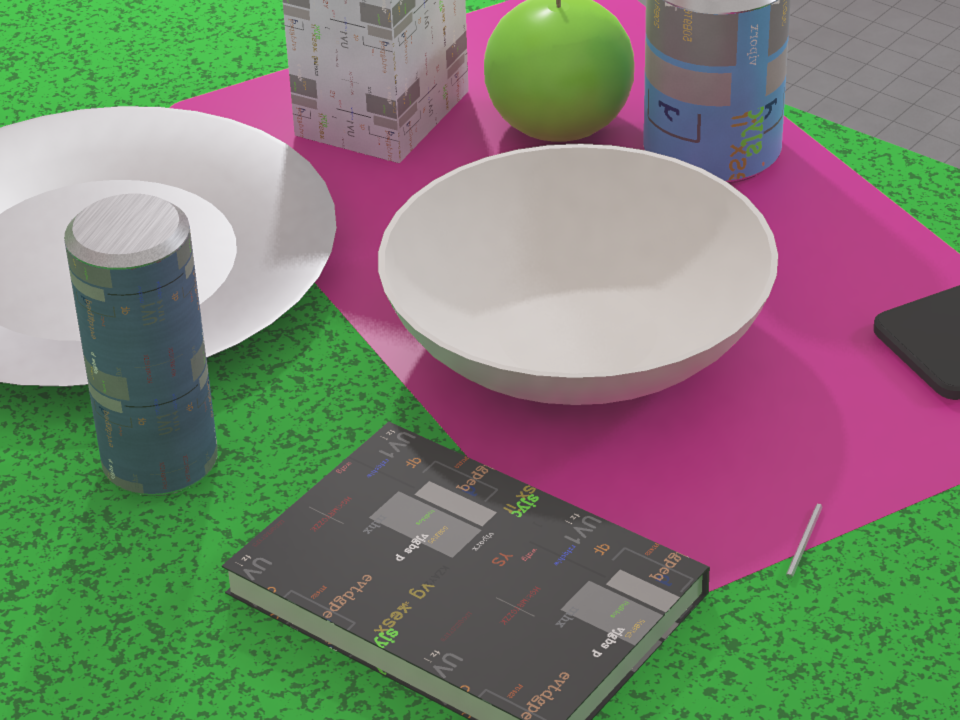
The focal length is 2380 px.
Depth comparison of the book near 467,583 and the surface at 56,187: the farther is the surface at 56,187.
Of the can near 142,342 and the bowl near 578,271, the camera is closer to the can.
Comparing the surface at 711,278 with the surface at 788,100, the object at greater depth is the surface at 788,100.
In camera coordinates, the surface at 320,38 has a depth of 125.4 cm.
The surface at 407,548 appears at a camera distance of 101.6 cm.
The surface at 285,503 lies at roughly 106.6 cm from the camera.
The camera sees the surface at 454,649 at a depth of 96.7 cm.
